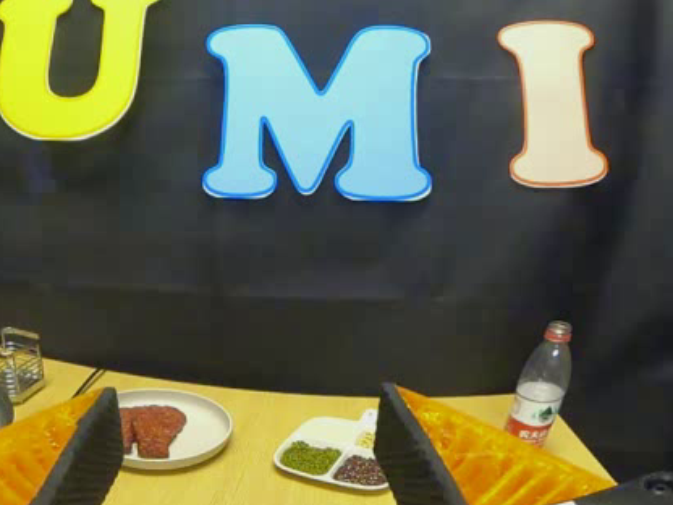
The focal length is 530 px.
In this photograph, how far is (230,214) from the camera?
0.812 m

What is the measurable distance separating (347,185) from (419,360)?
34.8 cm

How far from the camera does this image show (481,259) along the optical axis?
0.818 meters

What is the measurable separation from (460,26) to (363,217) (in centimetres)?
39.1

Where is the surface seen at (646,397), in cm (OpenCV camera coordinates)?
(58.1, 32.2, 81.3)

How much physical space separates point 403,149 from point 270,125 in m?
0.213

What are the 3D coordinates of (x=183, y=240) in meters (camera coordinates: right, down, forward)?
(-0.248, -0.019, 0.819)

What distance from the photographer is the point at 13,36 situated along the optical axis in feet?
2.409

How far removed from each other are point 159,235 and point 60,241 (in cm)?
19.1

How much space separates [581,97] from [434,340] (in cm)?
51.2

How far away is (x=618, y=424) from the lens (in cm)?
82.6

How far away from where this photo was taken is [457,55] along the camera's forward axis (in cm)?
76.9

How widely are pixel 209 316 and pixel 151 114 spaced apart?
396mm

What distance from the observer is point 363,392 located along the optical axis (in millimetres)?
855

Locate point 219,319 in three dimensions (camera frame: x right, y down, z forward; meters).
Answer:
(-0.191, 0.130, 0.840)

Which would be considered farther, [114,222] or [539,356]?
[114,222]

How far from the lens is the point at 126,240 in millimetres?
819

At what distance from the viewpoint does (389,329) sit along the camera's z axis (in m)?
0.838

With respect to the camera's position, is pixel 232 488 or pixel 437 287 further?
pixel 437 287

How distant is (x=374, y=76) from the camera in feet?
2.531
